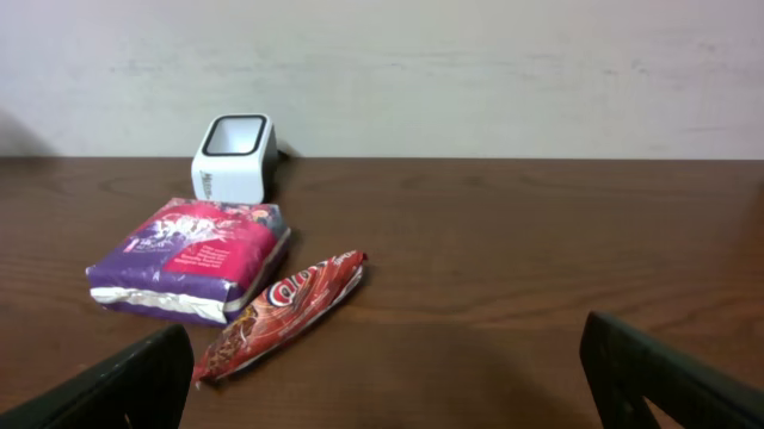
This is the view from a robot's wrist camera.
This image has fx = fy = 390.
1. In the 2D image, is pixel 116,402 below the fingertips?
Yes.
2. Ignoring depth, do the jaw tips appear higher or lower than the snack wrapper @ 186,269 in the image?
Lower.
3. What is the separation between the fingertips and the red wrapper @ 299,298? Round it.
9in.
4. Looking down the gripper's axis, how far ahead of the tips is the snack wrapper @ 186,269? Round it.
7in.
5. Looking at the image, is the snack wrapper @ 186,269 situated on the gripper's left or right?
Left.
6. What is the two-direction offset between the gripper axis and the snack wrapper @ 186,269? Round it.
Left 6in, down 4in.
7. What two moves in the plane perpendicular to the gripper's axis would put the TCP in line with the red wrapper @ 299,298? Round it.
Left 2in, down 5in.
